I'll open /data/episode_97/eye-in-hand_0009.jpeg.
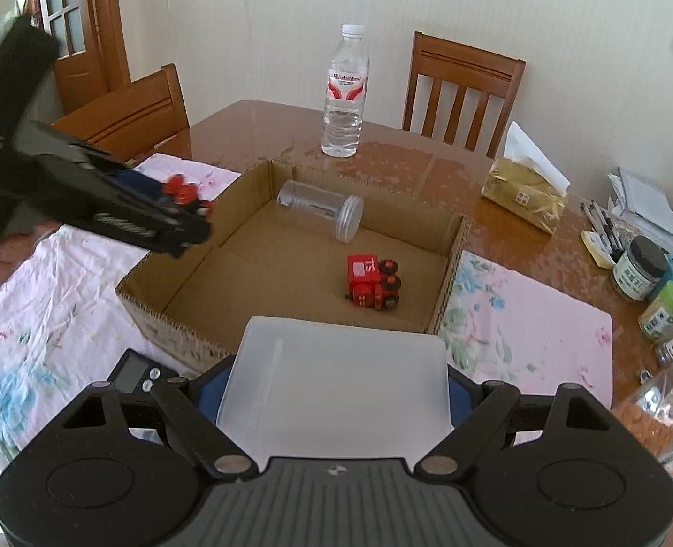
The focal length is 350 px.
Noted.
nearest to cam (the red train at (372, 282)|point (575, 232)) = red train at (372, 282)
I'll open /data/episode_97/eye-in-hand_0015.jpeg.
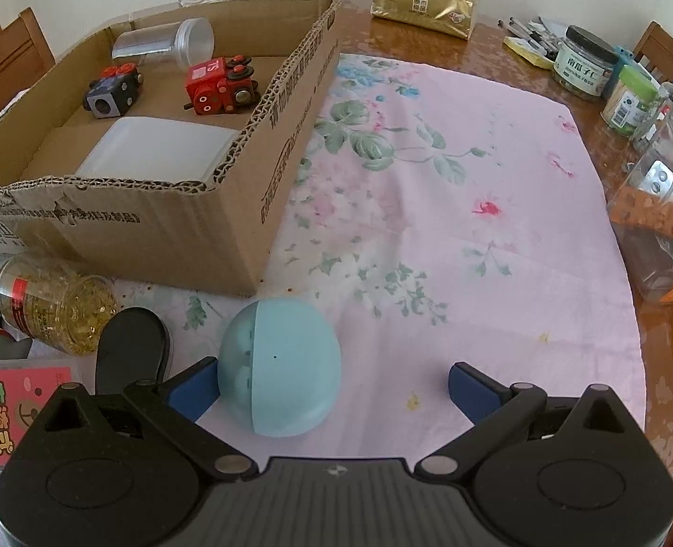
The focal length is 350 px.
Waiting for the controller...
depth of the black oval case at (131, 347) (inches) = 5.4
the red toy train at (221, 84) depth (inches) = 7.7
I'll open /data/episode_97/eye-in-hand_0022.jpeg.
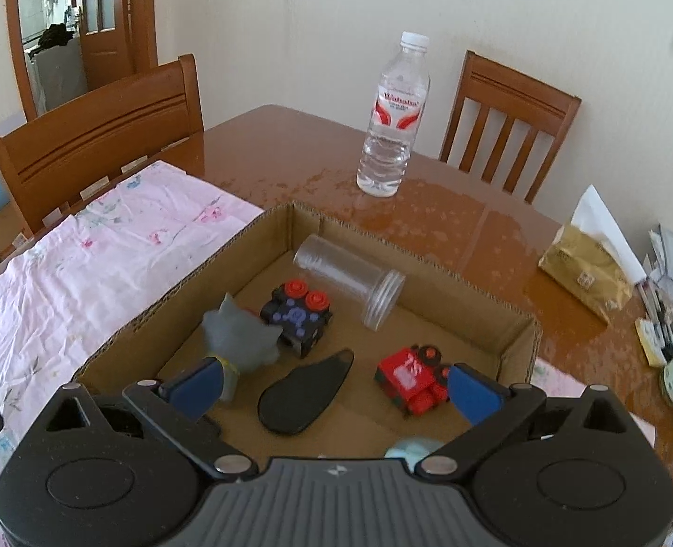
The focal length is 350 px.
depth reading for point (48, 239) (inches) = 13.1
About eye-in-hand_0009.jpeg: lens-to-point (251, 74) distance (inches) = 52.9
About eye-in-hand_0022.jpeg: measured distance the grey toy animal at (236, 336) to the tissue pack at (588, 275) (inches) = 15.6
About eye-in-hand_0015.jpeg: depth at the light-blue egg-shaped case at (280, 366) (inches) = 4.5
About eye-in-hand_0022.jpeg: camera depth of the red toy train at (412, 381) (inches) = 9.3
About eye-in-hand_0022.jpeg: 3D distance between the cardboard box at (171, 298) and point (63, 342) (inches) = 6.0
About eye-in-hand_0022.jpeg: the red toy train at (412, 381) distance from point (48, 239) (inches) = 17.7
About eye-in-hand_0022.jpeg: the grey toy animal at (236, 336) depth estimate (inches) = 9.0
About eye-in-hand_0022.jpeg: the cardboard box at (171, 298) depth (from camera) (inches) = 8.9
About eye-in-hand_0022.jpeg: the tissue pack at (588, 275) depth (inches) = 13.6
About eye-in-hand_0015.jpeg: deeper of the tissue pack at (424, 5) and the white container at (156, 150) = tissue pack
